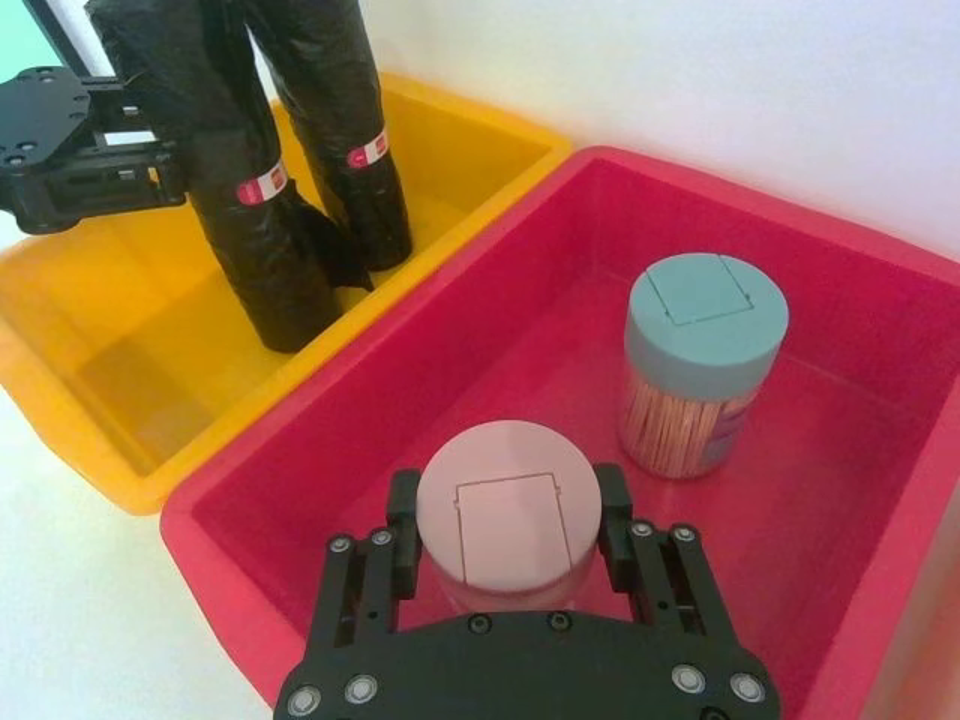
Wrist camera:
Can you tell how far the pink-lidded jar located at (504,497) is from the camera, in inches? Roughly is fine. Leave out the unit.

6

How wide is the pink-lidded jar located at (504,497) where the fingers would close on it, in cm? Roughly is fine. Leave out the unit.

5

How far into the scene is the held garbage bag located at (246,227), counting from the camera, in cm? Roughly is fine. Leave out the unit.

24

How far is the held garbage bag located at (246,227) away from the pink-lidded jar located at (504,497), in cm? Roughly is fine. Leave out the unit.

16

